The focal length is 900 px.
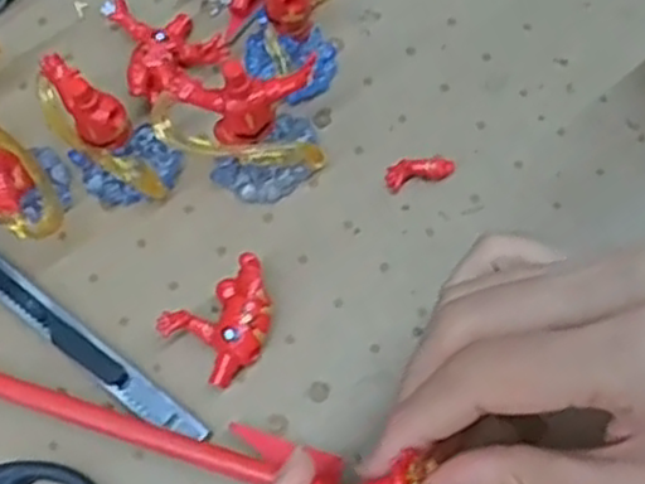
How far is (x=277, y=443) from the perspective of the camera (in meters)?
0.28

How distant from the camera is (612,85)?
1.045 feet

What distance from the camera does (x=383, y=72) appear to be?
0.33 m

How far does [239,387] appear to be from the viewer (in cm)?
29.4

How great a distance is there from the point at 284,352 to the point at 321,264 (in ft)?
0.11

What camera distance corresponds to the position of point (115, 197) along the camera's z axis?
32.1 cm

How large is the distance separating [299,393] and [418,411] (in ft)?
0.25

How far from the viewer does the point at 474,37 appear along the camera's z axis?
336mm

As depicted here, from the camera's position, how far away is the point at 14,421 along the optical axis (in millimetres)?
297

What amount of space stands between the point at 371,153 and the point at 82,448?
0.455 ft

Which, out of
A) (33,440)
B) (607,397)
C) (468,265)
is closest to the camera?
(607,397)

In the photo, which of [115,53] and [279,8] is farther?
[115,53]

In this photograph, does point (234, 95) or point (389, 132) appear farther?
point (389, 132)

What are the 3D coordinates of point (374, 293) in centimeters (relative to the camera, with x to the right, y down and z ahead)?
(1.8, 1.7, 30.3)

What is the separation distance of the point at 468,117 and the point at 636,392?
0.478 ft

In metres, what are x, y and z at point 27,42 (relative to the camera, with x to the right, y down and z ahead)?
(-0.112, -0.076, 0.345)

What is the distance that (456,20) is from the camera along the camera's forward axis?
0.34 metres

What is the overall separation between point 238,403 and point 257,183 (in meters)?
0.08

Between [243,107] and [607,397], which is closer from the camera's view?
[607,397]

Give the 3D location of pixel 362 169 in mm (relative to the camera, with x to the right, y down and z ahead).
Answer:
(14, -26, 318)

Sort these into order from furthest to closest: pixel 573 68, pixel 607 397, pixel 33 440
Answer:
pixel 573 68 > pixel 33 440 > pixel 607 397

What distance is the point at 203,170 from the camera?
1.053 ft

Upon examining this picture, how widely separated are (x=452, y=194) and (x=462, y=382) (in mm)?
107
